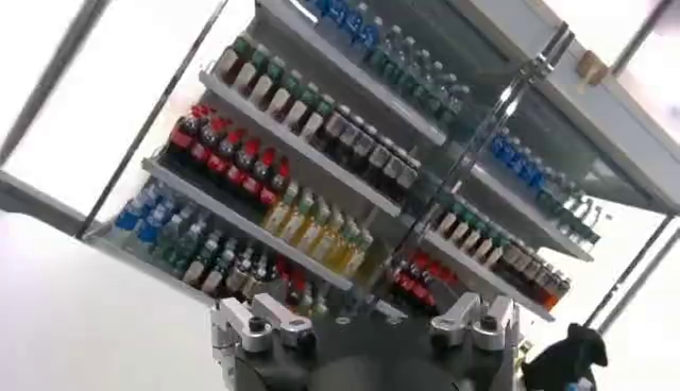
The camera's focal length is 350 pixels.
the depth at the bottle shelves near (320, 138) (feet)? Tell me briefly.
Estimated at 4.4 feet.
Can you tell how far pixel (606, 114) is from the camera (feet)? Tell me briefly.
I'd estimate 4.7 feet.
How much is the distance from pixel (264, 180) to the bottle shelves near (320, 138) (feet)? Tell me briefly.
0.9 feet
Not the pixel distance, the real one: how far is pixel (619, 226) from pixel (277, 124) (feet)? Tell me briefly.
roughly 7.8 feet
